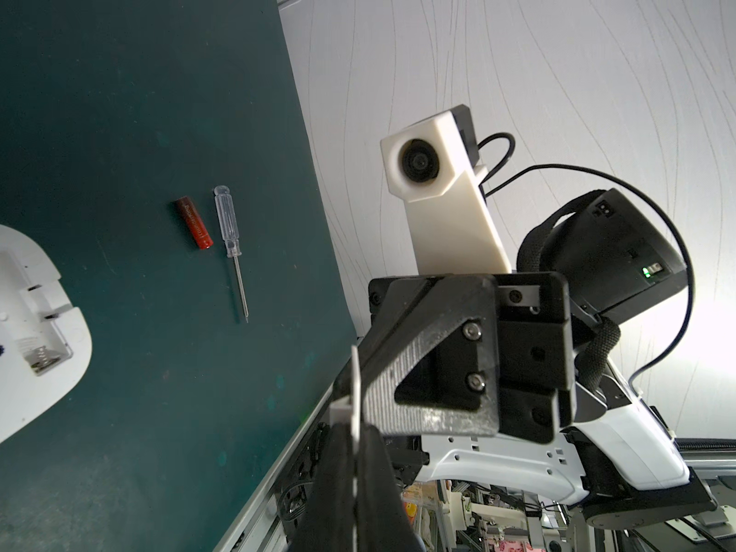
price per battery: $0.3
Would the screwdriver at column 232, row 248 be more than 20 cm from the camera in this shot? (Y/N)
Y
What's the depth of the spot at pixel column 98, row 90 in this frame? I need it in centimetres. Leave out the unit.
22.4
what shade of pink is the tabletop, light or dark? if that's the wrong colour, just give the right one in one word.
green
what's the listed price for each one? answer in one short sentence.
each one is listed at $0.3.
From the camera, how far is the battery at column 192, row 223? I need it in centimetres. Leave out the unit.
28.2
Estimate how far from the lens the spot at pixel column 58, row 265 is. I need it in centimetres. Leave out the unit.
18.4
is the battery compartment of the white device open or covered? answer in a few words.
it's open
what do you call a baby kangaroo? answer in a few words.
it's called a joey
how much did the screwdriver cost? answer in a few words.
can't tell from the photo
